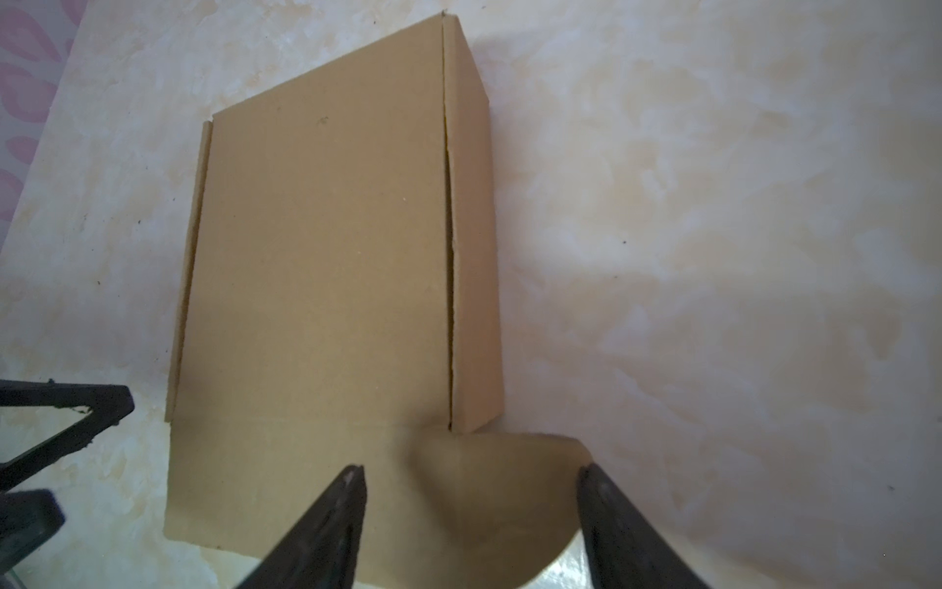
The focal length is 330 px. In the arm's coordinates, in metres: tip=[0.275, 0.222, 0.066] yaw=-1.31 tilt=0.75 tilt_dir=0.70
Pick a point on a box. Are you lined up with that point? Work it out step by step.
Box: at (335, 364)
Spot straight below the gripper: (473, 476)
Error right in the picture ≈ -0.056 m
Error up in the picture ≈ 0.032 m
Picture right, in the arm's axes = (cos(yaw), sin(yaw)) = (cos(-1.31), sin(-1.31)) = (0.258, -0.966)
Picture up, in the arm's axes = (-sin(yaw), cos(yaw)) = (0.966, 0.258)
Move = error right * picture right + error up * picture up = -0.056 * (0.258, -0.966) + 0.032 * (0.966, 0.258) = (0.016, 0.062) m
Goal = tip + move = (0.275, 0.222) + (0.016, 0.062) = (0.291, 0.284) m
Length of the move = sqrt(0.016^2 + 0.062^2) = 0.064 m
Lined up (within 0.02 m)? 0.064 >= 0.02, so no
